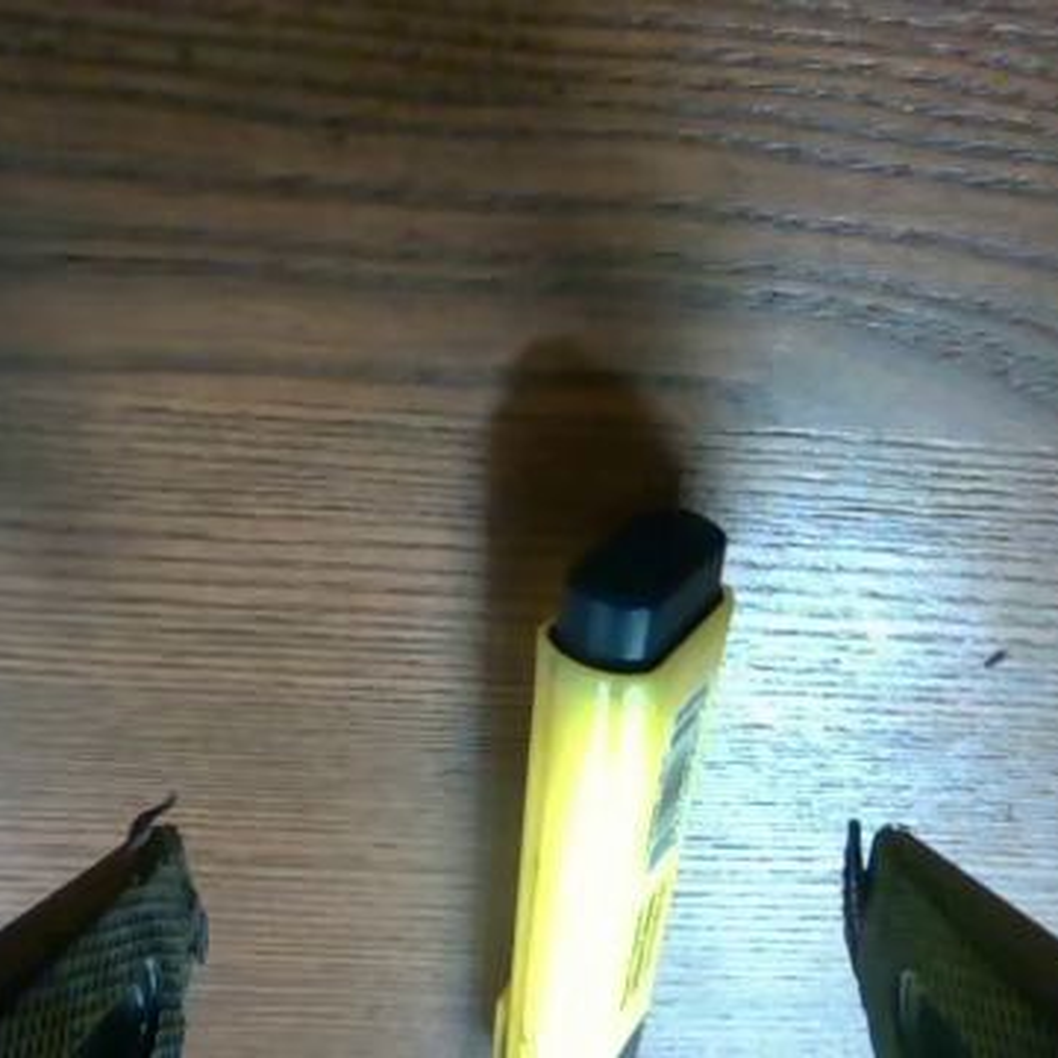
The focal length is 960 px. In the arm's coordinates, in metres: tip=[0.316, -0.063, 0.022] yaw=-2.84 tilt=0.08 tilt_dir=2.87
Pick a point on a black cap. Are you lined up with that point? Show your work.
Black cap: pixel (645, 589)
Going straight down, the gripper lands at: (520, 791)
Offset right in the picture ≈ 0.013 m
Offset up in the picture ≈ 0.024 m
Picture right, in the arm's axes = (cos(yaw), sin(yaw)) = (cos(-2.84), sin(-2.84)) = (-0.955, -0.297)
Picture up, in the arm's axes = (-sin(yaw), cos(yaw)) = (0.297, -0.955)
Move = offset right · picture right + offset up · picture up = 0.013 · (-0.955, -0.297) + 0.024 · (0.297, -0.955) = (-0.005, -0.027) m
Goal = tip + move = (0.316, -0.063) + (-0.005, -0.027) = (0.311, -0.090) m
Distance to move = √((-0.005)² + (-0.027)²) = 0.027 m
Lined up (within 0.02 m)? 0.027 ≥ 0.02, so no
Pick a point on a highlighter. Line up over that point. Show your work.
Highlighter: pixel (609, 824)
Going straight down, the gripper lands at: (520, 791)
Offset right in the picture ≈ 0.009 m
Offset up in the picture ≈ -0.002 m
Picture right, in the arm's axes = (cos(yaw), sin(yaw)) = (cos(-2.84), sin(-2.84)) = (-0.955, -0.297)
Picture up, in the arm's axes = (-sin(yaw), cos(yaw)) = (0.297, -0.955)
Move = offset right · picture right + offset up · picture up = 0.009 · (-0.955, -0.297) + (-0.002) · (0.297, -0.955) = (-0.009, -0.001) m
Goal = tip + move = (0.316, -0.063) + (-0.009, -0.001) = (0.307, -0.064) m
Distance to move = √((-0.009)² + (-0.001)²) = 0.009 m
Lined up to begin with (within 0.02 m)? 0.009 < 0.02, so yes
